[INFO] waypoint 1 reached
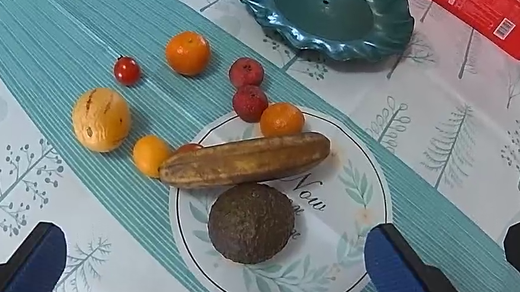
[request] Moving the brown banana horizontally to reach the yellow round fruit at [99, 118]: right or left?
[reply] left
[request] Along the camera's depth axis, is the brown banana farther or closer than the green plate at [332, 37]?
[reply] closer
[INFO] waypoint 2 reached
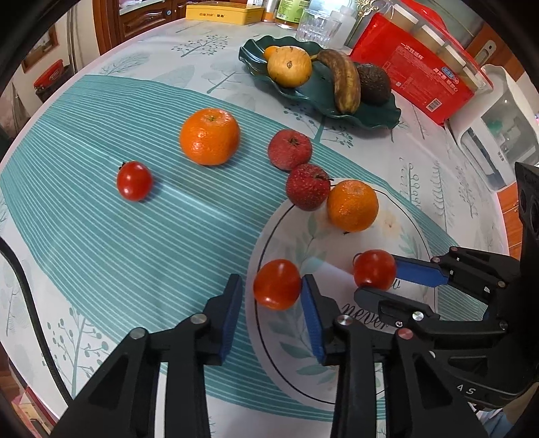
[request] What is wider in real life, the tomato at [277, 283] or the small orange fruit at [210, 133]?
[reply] small orange fruit
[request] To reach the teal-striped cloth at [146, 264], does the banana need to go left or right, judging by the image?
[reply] left
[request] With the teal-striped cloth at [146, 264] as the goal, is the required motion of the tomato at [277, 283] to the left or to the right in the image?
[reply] left
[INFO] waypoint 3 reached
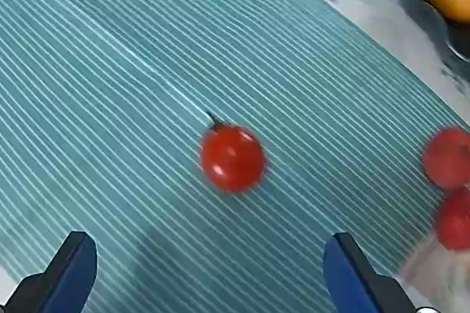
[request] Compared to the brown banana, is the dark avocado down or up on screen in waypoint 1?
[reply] down
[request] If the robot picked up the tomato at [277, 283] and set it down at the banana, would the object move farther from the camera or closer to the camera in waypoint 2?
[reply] farther
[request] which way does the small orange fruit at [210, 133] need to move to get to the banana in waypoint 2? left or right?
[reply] right
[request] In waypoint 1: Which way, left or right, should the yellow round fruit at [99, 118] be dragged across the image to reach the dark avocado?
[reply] right
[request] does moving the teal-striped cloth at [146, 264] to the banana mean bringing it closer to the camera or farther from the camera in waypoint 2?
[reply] farther
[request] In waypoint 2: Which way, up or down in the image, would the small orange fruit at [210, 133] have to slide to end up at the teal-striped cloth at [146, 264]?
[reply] down
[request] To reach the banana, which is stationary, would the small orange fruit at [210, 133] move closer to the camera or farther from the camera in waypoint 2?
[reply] farther
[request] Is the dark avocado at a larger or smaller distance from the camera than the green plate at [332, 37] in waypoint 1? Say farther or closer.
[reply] closer
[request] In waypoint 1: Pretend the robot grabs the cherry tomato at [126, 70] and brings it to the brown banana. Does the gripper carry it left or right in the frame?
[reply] right
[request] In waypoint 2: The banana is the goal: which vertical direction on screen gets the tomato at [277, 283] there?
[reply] up
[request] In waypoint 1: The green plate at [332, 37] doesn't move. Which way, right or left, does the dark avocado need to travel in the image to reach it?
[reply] right
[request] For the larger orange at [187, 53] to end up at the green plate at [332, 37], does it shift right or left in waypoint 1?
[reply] right
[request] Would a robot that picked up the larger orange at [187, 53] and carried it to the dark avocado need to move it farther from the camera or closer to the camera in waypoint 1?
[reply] closer
